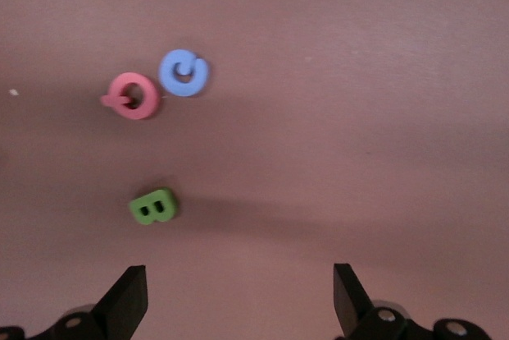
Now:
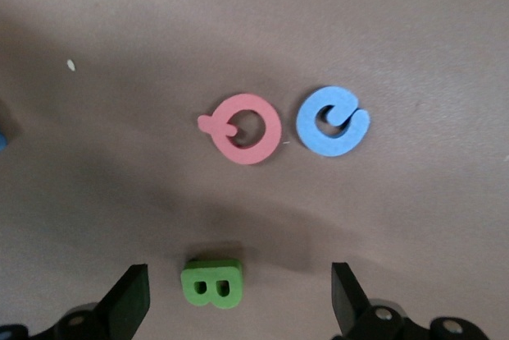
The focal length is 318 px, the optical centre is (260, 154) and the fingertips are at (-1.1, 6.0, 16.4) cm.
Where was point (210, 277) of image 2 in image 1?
[148, 202]
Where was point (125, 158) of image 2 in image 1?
[66, 141]
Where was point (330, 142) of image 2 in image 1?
[187, 86]
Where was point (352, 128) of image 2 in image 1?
[197, 72]
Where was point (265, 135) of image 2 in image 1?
[146, 95]
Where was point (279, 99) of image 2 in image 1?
[146, 69]
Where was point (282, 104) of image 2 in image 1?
[149, 72]
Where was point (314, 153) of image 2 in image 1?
[179, 96]
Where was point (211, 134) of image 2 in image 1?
[112, 106]
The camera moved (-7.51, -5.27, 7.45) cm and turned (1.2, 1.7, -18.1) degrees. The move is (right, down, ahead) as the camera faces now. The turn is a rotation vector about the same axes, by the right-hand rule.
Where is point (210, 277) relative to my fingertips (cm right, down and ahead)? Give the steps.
Match in image 1: (148, 202)
Lens distortion: small
With the camera's turn undone = (148, 202) rotated by (-1.2, -1.7, 18.1) degrees = (127, 170)
Parallax in y = 170 - 277 = -107 px
Pixels from centre = 170 - 154 = 16 px
Depth = (focal length * move down - pixels from centre * move ahead) / parallax = (318 * (-5.27) - 16 * 7.45) / (-107) = (-1675.86 - 119.2) / (-107) = -1795.06 / (-107) = 16.8 cm
Right of the camera = (x - centre x) * depth / focal length = (210 - 260) * 16.8 / 318 = -2.6 cm
Down from the camera = (y - centre y) * depth / focal length = (277 - 154) * 16.8 / 318 = 6.5 cm
Offset = (right, down, depth) - fingertips = (-2.6, 6.5, 16.8) - (-1.1, 6.0, 16.4) = (-1.5, 0.5, 0.4) cm
If I closed now, would that point be between the fingertips? yes
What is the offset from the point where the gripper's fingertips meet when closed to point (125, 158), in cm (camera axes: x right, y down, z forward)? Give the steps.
Match in image 1: (66, 141)
Lens distortion: small
With the camera's turn undone = (66, 141) rotated by (-1.2, -1.7, 18.1) degrees = (66, 85)
Parallax in y = 85 - 158 = -73 px
Pixels from centre = 85 - 154 = -69 px
Depth = (focal length * move down - pixels from centre * move ahead) / parallax = (318 * (-5.27) - (-69) * 7.45) / (-73) = (-1675.86 - (-514.05)) / (-73) = -1161.81 / (-73) = 15.9 cm
Right of the camera = (x - centre x) * depth / focal length = (125 - 260) * 15.9 / 318 = -6.8 cm
Down from the camera = (y - centre y) * depth / focal length = (158 - 154) * 15.9 / 318 = 0.2 cm
Offset = (right, down, depth) - fingertips = (-6.8, 0.2, 15.9) - (-1.1, 6.0, 16.4) = (-5.7, -5.8, -0.5) cm
If I closed now, would that point be between the fingertips? no
